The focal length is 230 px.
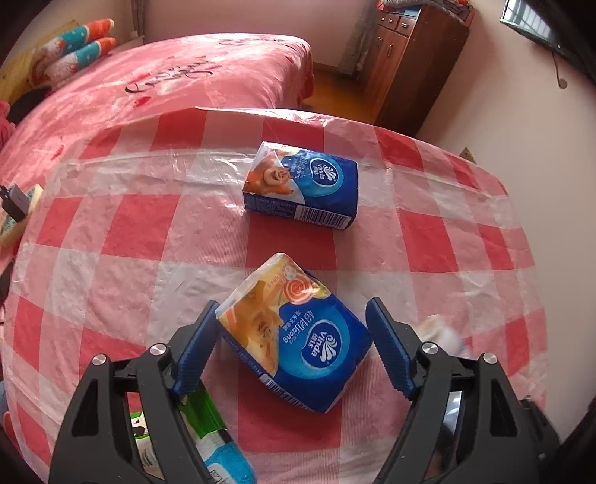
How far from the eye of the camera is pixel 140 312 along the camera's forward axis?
0.111m

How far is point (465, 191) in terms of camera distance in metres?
0.208

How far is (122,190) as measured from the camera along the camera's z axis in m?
0.150

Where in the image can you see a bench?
[112,231]

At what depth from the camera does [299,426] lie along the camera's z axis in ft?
0.307

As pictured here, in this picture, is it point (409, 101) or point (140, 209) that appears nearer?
point (140, 209)

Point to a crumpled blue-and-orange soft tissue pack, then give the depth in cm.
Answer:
(298, 335), 9.6 cm

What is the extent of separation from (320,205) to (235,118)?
13.1 centimetres

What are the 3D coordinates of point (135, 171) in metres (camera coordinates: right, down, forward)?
(-0.143, -0.065, 0.162)

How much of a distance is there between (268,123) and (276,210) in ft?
0.335

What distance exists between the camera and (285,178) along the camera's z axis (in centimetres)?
14.0

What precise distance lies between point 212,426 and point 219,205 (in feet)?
0.452

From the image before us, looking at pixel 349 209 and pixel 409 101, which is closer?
pixel 349 209

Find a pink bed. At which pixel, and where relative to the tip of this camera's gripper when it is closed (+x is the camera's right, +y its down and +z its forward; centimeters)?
(179, 78), offset (-31.6, -48.6, 31.5)

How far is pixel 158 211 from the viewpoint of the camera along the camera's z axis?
146 mm

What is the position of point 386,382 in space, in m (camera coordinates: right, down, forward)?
(0.055, 0.083, 0.110)

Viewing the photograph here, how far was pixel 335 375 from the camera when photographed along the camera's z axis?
0.091 meters

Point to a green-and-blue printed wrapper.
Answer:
(220, 451)

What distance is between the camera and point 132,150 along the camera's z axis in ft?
0.571

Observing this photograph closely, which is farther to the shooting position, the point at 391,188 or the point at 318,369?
the point at 391,188
